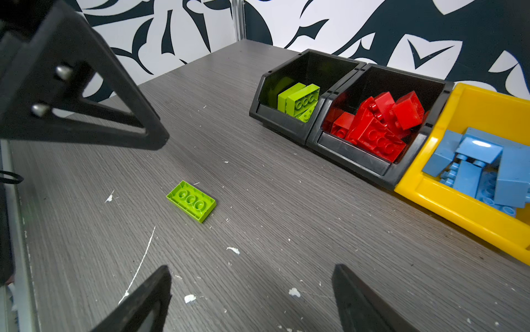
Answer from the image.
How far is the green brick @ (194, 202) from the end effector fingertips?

approximately 0.173 m

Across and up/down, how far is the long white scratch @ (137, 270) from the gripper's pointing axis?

0.130 m left; 0.105 m down

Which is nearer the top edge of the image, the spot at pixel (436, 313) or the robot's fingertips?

the robot's fingertips

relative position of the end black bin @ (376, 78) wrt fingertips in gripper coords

0.215 m right; 0.070 m up; 0.285 m forward

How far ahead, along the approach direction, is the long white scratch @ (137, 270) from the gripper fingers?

approximately 0.078 m

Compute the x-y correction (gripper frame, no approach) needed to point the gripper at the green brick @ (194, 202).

0.077 m left; 0.063 m down

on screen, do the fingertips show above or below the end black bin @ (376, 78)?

below

